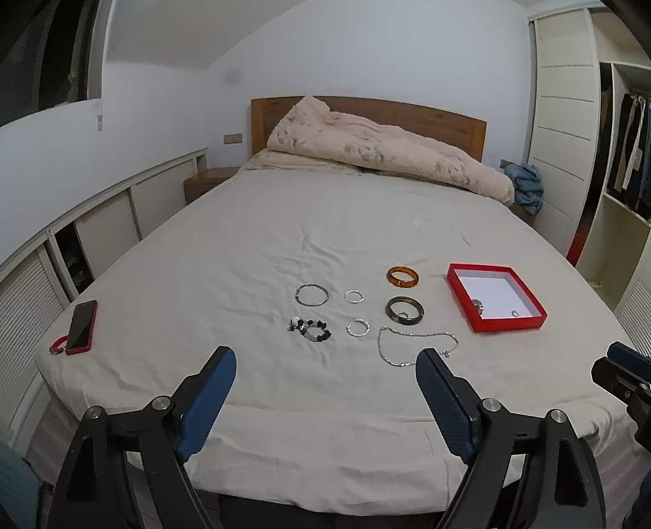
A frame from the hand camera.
* **measured depth of the surface at column 419, row 177 (m):** 1.50
* **foreground pick, the red square cardboard box vs the surface at column 195, row 476:** surface at column 195, row 476
* **3D distance between the surface at column 422, row 128 and the surface at column 265, row 332 (m):** 1.90
